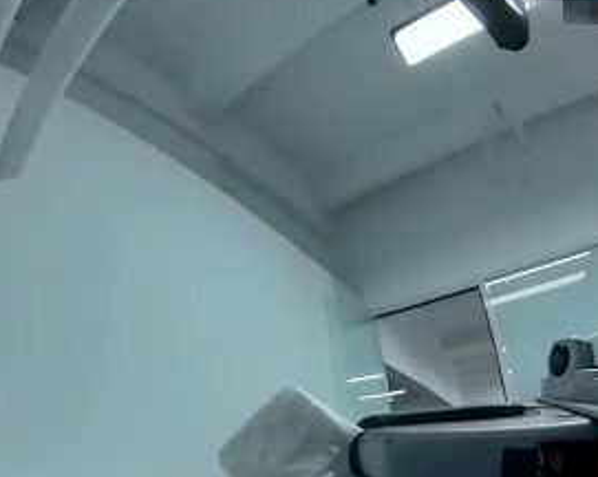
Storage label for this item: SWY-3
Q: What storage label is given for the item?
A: The storage label given is SWY-3.
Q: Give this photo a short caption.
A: Upward view of a pale room
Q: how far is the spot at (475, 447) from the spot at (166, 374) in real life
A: 108 centimetres
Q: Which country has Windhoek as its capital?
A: Windhoek is the capital of Namibia.
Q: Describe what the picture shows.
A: A tilted, upward view of a room with pale walls, a grey beamed ceiling, a lit ceiling light, glass panels and some white and black equipment at the lower right.
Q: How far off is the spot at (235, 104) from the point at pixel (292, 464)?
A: 269 centimetres
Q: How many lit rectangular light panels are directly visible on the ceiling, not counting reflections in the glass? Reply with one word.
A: One
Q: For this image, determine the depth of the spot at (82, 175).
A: 109 centimetres
